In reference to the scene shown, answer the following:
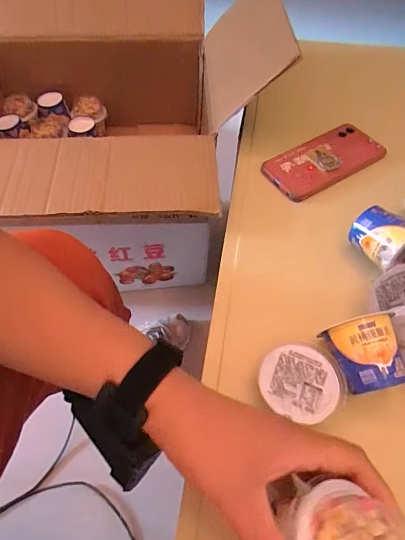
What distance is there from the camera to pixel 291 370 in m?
0.344

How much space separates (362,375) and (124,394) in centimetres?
19.4

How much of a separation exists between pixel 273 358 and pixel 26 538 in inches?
21.87

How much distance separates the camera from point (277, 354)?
35.2 centimetres

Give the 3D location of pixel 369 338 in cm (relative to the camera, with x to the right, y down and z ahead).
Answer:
(13.8, 5.6, 32.4)

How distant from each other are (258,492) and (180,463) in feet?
0.151

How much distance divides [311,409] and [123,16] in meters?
0.694

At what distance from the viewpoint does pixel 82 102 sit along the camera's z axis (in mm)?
665

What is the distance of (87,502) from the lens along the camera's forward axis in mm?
645

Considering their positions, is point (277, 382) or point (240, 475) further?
point (277, 382)

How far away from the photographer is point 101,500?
649 millimetres

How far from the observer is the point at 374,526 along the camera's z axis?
212 mm

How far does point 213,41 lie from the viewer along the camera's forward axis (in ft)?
2.099

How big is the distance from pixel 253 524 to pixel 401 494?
0.173m

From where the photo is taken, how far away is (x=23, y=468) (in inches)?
24.18

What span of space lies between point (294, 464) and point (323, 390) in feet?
0.385

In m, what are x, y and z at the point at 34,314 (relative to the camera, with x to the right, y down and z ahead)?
(-0.125, 0.033, 0.276)

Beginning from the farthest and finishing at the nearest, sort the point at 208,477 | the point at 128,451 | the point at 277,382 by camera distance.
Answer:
the point at 277,382
the point at 128,451
the point at 208,477

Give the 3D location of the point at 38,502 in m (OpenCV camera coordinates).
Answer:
(-0.274, 0.386, 0.625)

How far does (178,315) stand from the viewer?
0.805 metres

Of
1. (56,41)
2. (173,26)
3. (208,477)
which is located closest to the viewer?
(208,477)

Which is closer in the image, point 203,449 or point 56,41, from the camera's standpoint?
point 203,449

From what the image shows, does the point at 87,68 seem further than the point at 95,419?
Yes
